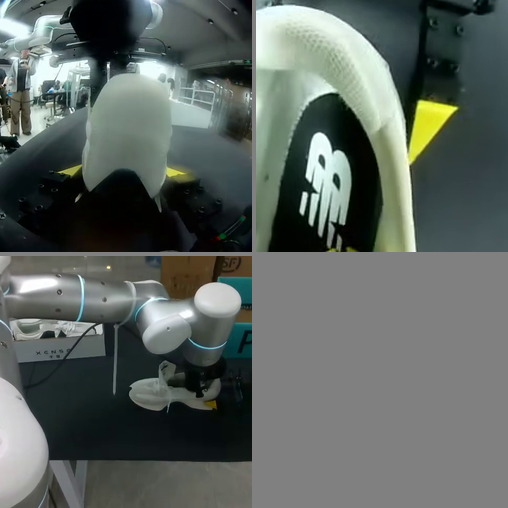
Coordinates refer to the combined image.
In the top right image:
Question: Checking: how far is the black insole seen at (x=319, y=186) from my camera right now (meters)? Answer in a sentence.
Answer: The black insole seen at (x=319, y=186) sits 0.121 m from the camera.

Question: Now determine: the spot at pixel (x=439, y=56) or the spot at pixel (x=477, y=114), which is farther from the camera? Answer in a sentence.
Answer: Of the two, the spot at pixel (x=439, y=56) and the spot at pixel (x=477, y=114), the farther is the spot at pixel (x=477, y=114).

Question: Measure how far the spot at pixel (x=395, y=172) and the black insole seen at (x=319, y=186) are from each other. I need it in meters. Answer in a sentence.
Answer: The actual distance between the spot at pixel (x=395, y=172) and the black insole seen at (x=319, y=186) is close to 0.047 m.

